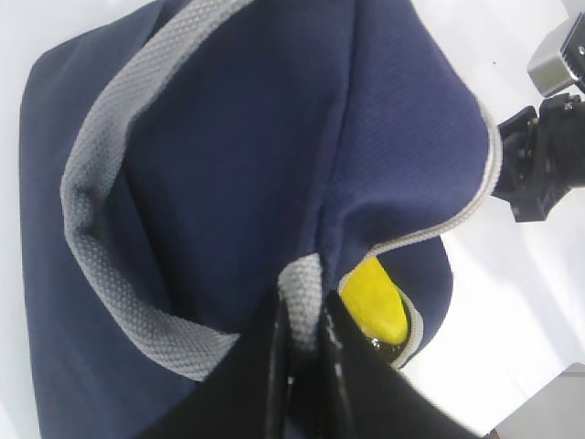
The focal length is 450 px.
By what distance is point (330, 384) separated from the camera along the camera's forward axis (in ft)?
0.255

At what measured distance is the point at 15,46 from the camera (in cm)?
32.2

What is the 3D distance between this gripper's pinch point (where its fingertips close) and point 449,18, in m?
0.604

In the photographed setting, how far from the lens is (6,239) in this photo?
29.0 cm

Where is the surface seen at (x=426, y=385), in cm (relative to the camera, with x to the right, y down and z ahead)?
(13.8, 18.6, 46.7)

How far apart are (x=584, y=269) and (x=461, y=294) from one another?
0.323 meters

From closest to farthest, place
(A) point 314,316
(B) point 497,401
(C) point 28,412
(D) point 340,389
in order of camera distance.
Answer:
(D) point 340,389 → (A) point 314,316 → (C) point 28,412 → (B) point 497,401

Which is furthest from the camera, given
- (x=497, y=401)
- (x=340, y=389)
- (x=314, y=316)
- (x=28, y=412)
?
(x=497, y=401)

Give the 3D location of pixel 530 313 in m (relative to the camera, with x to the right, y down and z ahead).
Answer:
(0.318, 0.145, 0.606)

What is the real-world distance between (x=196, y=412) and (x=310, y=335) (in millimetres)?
34

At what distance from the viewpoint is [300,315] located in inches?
3.80

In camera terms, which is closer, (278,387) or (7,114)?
(278,387)

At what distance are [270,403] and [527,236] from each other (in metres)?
0.671

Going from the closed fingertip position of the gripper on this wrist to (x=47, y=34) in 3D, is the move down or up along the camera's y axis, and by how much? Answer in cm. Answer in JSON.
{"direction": "up", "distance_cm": 15.8}

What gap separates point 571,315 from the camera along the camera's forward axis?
664 millimetres

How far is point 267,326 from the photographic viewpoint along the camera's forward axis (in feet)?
0.309

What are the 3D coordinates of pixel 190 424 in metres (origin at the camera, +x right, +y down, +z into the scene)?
(-0.014, 0.031, 0.063)

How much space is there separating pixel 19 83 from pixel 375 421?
13.50 inches

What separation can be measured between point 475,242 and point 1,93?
1.713ft

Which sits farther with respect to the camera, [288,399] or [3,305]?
[3,305]

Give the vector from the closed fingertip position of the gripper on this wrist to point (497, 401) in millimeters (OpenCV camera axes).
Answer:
(234, 196, 403)

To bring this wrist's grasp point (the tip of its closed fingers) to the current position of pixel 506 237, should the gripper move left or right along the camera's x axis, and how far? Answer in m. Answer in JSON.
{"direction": "right", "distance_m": 0.290}

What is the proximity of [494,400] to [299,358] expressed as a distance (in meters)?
0.520

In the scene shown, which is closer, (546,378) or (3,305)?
(3,305)

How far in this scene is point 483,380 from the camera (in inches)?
20.42

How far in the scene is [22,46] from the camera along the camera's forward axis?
12.77 inches

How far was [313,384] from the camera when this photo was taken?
0.094 metres
